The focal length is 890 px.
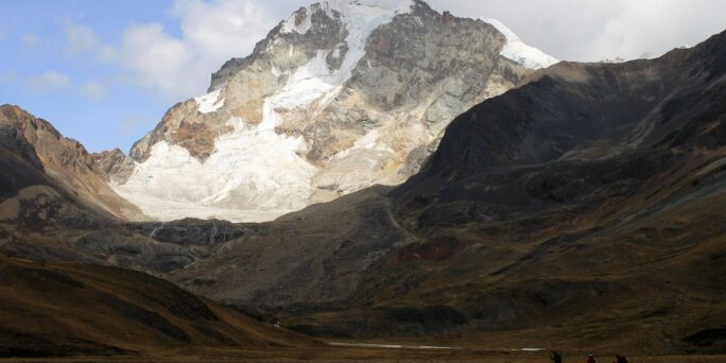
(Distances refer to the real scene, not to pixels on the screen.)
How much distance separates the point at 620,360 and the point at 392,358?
27.8 metres

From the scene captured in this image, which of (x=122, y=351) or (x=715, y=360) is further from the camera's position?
(x=122, y=351)

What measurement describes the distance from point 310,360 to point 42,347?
21.5 m

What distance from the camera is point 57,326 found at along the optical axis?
7589 centimetres

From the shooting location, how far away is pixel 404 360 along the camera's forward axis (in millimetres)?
71568

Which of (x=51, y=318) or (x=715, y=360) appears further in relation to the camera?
(x=51, y=318)

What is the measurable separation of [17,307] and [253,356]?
21.4 metres

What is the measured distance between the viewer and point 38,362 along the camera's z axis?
2493 inches

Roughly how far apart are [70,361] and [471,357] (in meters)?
33.8

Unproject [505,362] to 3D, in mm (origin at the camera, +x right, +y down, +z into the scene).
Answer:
(10841, 13740, 67382)

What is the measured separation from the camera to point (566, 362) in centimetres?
6823

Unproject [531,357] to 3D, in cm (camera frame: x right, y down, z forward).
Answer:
(1457, 1521, 7685)

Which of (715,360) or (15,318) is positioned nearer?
(715,360)

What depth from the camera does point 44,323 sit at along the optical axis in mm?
75752

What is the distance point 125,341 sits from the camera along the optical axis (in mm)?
78427

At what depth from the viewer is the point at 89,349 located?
72104 millimetres

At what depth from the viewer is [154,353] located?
74.3 metres

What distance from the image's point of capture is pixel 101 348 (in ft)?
238

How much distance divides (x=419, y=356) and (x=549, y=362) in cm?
1510

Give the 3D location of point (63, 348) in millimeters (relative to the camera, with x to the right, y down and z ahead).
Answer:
(-24146, 13458, 71152)

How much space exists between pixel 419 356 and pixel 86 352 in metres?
28.6
